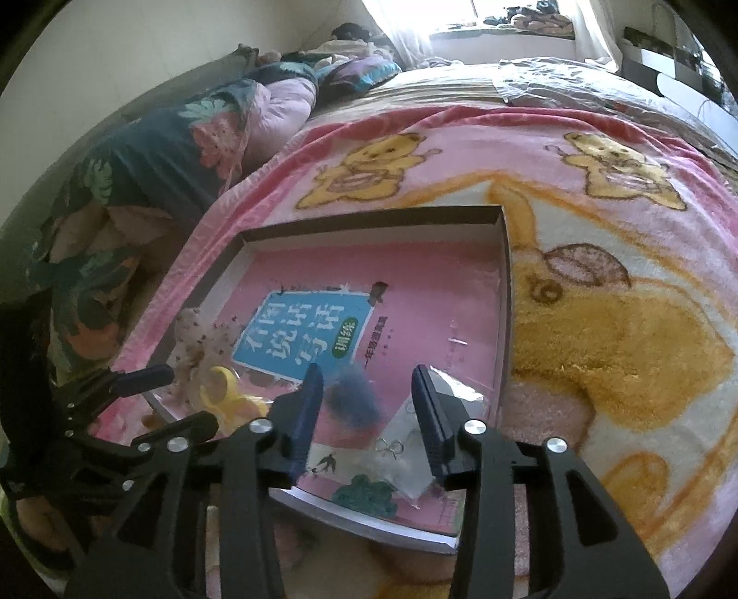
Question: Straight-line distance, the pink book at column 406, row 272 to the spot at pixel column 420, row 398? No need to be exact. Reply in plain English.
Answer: 144 millimeters

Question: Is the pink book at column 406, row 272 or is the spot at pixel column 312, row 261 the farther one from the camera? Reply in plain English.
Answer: The spot at pixel column 312, row 261 is the farther one.

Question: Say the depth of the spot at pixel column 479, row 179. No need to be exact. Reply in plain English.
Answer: Approximately 287 millimeters.

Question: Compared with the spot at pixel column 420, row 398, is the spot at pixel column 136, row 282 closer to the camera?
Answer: no

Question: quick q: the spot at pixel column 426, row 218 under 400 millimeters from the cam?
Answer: yes

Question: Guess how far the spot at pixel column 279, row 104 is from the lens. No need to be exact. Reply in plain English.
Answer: 616 millimeters, roughly.

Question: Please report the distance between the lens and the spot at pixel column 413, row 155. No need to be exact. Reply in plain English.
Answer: The camera is 376 millimeters from the spot at pixel column 413, row 155.

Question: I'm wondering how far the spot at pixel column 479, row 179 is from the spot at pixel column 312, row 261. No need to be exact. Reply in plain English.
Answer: Roughly 213 millimeters in a straight line.

